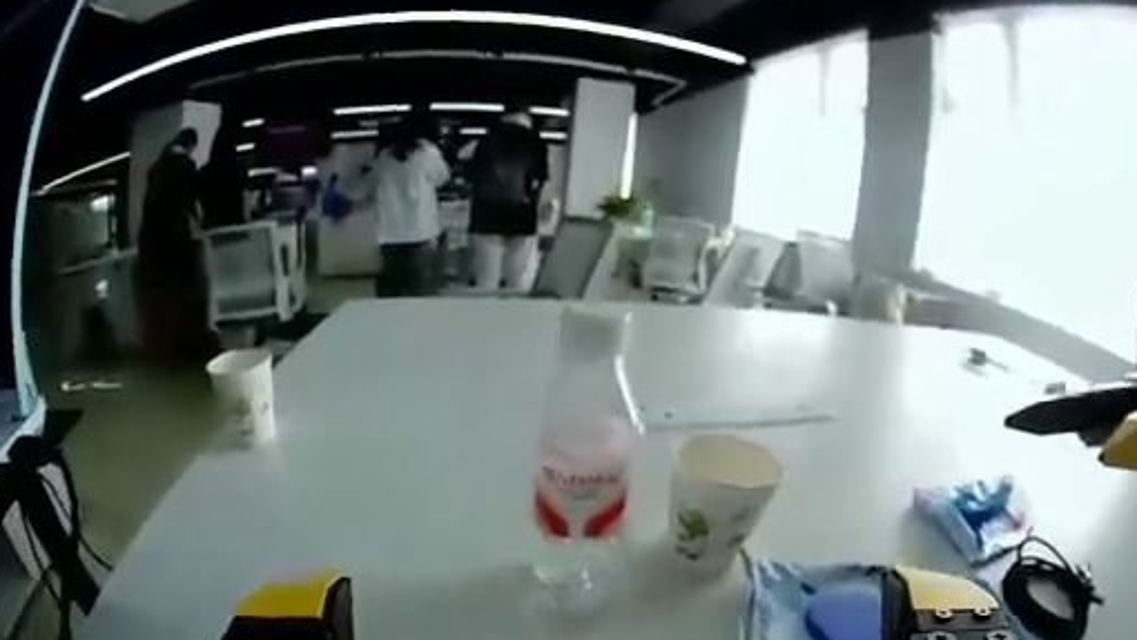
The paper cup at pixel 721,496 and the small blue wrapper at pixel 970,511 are 28 centimetres apart.
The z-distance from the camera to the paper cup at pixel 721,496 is 26 centimetres.
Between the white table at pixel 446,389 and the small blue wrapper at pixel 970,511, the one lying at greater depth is the white table.
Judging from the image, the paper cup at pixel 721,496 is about 9 centimetres long.
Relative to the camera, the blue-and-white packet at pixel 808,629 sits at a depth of 24 centimetres.
